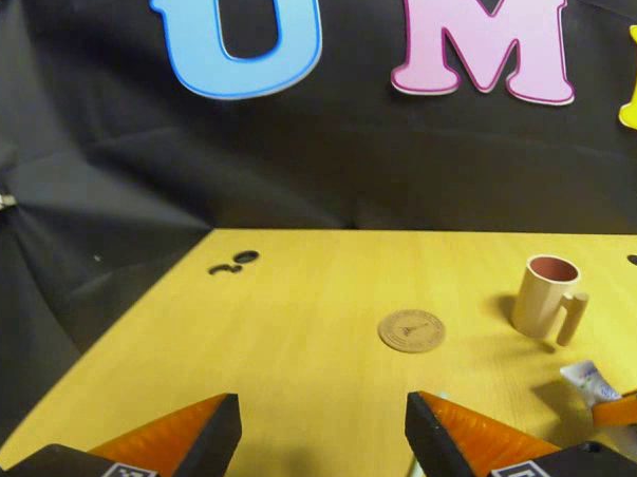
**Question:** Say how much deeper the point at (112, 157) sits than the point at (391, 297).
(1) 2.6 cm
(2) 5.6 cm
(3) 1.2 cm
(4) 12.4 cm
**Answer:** 4

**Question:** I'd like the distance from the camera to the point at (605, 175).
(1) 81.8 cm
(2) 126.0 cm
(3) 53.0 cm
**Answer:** 3

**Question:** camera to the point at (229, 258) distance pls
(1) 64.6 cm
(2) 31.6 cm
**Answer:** 1

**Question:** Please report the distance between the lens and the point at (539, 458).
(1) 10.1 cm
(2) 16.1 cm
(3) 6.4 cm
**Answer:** 3

